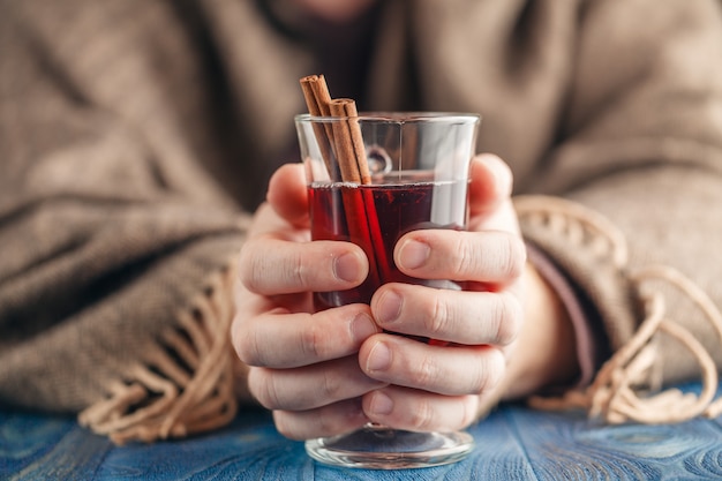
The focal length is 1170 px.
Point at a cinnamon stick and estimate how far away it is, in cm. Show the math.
Location: (320, 110)
Opposite edges: (311, 75), (332, 177)
Apparent size = √((332 - 311)² + (177 - 75)²) = 104 px
Physical size ≈ 4.4 cm
Depth = focal length × physical size / apparent size = 1170 × 4.4 / 104 = 49.5 cm
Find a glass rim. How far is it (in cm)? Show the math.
Location: (396, 118)
Opposite edges: (294, 118), (479, 118)
Apparent size = 479 - 294 = 185 px
Physical size ≈ 7.9 cm
Depth = focal length × physical size / apparent size = 1170 × 7.9 / 185 = 50.0 cm
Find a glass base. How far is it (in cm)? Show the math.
Location: (390, 449)
Opposite edges: (306, 450), (473, 446)
Apparent size = √((473 - 306)² + (450 - 446)²) = 167 px
Physical size ≈ 7.6 cm
Depth = focal length × physical size / apparent size = 1170 × 7.6 / 167 = 53.2 cm
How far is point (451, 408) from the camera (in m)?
0.530
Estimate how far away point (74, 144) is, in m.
0.755
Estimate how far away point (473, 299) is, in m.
0.505
